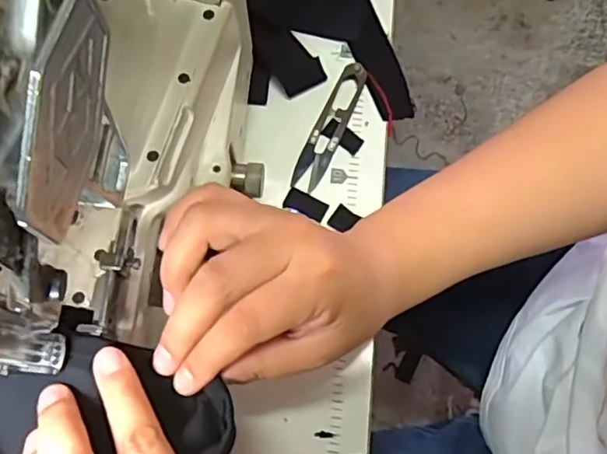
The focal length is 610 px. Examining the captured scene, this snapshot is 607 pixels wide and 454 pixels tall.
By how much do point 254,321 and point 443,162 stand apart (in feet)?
3.650

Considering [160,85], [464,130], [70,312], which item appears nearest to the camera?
[70,312]

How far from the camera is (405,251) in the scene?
32.3 cm

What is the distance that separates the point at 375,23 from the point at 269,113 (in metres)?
0.112

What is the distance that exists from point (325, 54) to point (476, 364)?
0.313 metres

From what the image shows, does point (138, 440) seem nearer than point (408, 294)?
Yes

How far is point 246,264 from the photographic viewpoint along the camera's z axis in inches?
10.46

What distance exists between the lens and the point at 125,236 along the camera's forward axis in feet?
0.960

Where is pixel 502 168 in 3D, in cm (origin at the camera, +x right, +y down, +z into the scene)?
(11.4, -3.4, 35.0)

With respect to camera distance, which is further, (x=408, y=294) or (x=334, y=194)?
(x=334, y=194)

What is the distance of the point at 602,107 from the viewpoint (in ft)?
1.146

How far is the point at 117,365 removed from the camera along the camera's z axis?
0.267 metres

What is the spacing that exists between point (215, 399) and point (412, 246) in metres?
0.130

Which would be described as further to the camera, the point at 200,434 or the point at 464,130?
the point at 464,130

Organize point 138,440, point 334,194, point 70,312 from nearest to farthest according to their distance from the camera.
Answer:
1. point 138,440
2. point 70,312
3. point 334,194

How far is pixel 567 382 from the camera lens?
0.359 m

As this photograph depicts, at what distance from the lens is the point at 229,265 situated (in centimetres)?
26.4

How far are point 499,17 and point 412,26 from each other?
23.9 cm

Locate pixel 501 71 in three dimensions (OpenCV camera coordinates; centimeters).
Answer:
(47.1, -36.9, 144.9)

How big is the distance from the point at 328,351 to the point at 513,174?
0.492 feet

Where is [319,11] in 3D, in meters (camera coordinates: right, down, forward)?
(0.012, -0.165, 0.465)

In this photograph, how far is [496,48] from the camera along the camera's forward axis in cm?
148.1

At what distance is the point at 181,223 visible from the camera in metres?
0.275
